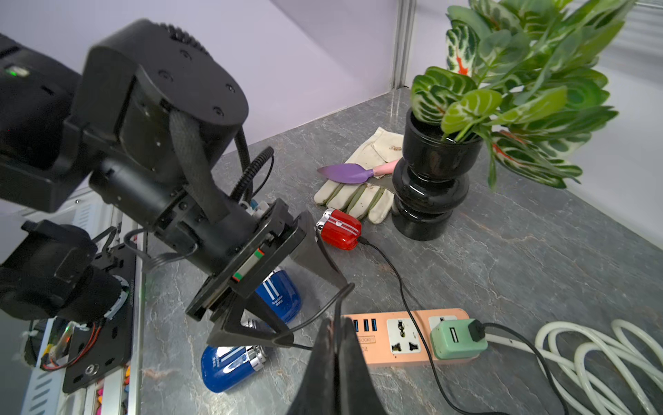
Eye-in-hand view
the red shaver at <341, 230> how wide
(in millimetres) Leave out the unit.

67

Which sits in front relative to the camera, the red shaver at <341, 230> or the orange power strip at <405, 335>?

orange power strip

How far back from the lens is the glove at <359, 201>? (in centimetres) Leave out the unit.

42.8

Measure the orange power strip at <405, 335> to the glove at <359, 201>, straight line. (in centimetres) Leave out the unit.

21.9

